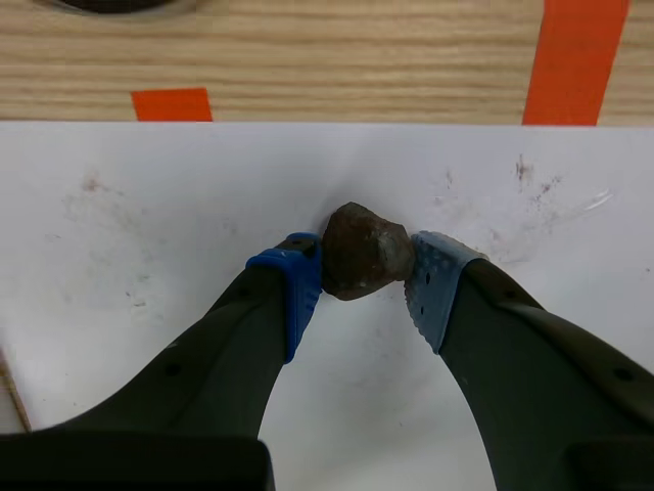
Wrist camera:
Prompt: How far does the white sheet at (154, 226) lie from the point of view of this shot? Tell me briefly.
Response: It's 11.8 cm away.

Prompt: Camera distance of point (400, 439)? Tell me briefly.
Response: Looks like 15.3 cm.

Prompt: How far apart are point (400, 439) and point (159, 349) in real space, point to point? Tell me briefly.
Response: That's roughly 9.4 cm.

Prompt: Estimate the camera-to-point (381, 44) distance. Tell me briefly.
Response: Depth: 9.9 cm.

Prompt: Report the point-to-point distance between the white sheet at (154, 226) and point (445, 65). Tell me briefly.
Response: That's roughly 9.1 cm.

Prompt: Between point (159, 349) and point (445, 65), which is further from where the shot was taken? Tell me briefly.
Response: Point (159, 349), it's more distant.

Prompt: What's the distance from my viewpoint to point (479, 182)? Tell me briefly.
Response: Roughly 11.3 cm.

